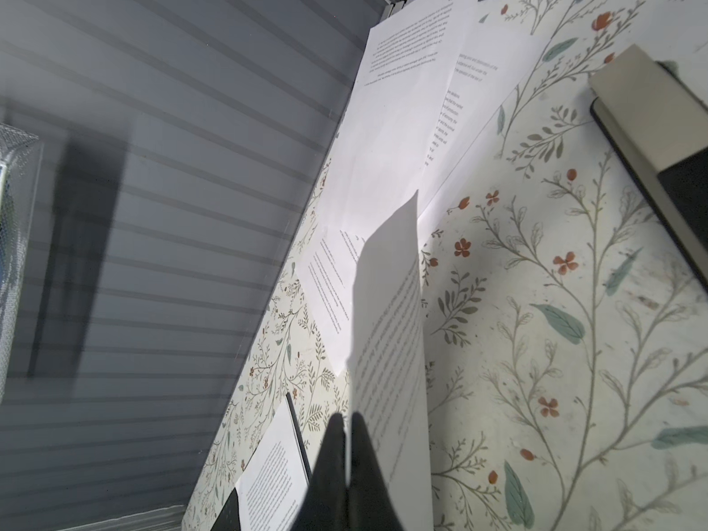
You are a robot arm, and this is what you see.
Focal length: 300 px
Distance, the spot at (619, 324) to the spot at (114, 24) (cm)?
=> 57.6 cm.
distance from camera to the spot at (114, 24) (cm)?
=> 36.0 cm.
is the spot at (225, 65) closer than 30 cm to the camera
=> No.
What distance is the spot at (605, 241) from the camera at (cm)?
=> 18.7 cm.
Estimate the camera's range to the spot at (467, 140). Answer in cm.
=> 28.2 cm.
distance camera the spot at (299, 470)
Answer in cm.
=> 39.6 cm.
